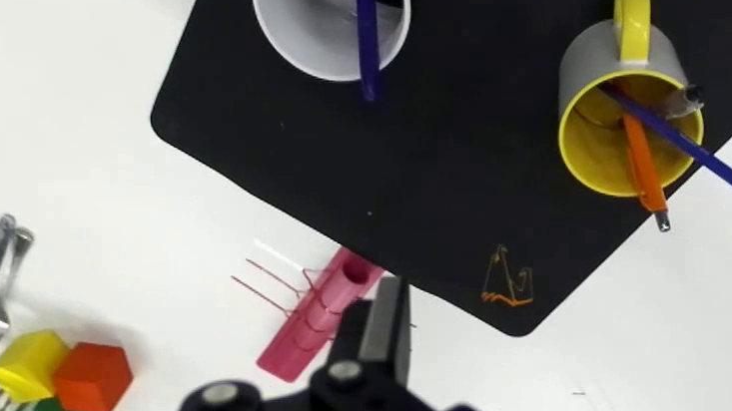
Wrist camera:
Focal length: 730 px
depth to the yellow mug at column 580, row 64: 42 cm
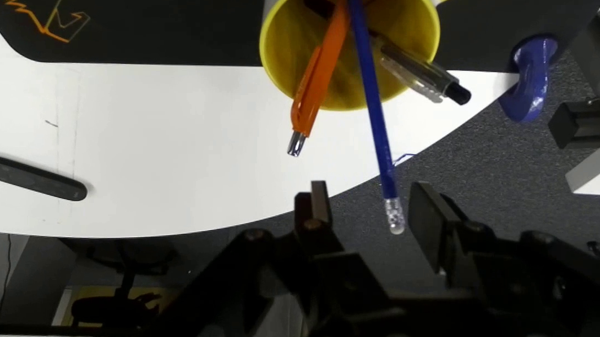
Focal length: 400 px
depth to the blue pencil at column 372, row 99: 17 cm
